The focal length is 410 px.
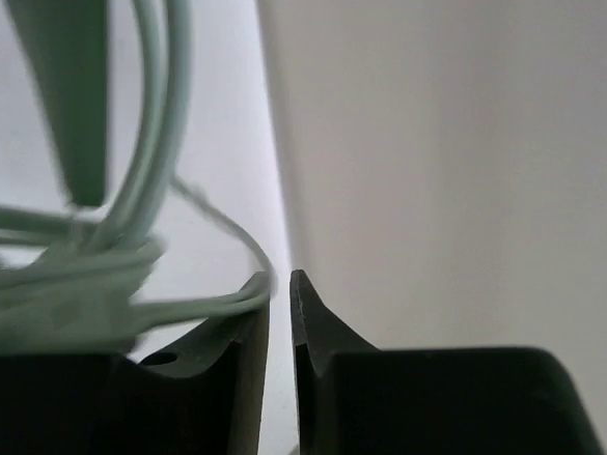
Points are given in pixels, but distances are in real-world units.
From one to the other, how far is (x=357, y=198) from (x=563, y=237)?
9.38 inches

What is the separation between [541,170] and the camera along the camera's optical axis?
16.43 inches

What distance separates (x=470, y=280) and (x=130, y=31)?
0.460 metres

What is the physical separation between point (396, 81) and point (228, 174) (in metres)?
0.224

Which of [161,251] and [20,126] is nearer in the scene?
[20,126]

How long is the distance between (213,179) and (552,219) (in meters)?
0.372

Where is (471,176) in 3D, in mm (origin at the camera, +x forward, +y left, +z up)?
(458, -186, 56)

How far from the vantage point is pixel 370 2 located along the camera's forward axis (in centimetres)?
44.7

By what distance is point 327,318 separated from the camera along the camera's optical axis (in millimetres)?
97

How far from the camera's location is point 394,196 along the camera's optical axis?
51.8cm

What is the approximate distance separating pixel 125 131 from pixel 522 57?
385mm

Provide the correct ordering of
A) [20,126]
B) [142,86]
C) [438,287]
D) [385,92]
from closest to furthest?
[20,126], [142,86], [385,92], [438,287]

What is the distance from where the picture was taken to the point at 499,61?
15.85 inches

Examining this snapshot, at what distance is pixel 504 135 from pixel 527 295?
186 millimetres

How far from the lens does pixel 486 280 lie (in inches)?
19.36

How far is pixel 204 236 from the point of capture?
47.9 cm

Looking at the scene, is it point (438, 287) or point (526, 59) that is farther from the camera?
point (438, 287)

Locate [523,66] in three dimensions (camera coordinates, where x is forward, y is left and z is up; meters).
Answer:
(0.393, -0.211, 0.154)

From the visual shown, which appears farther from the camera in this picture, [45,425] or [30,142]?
[30,142]

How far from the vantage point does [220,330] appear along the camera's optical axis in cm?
9.0

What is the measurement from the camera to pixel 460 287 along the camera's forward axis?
1.685 feet

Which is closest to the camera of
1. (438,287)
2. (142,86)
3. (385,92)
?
(142,86)

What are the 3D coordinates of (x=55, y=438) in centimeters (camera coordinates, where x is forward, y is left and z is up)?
(2.9, 1.8, -1.6)
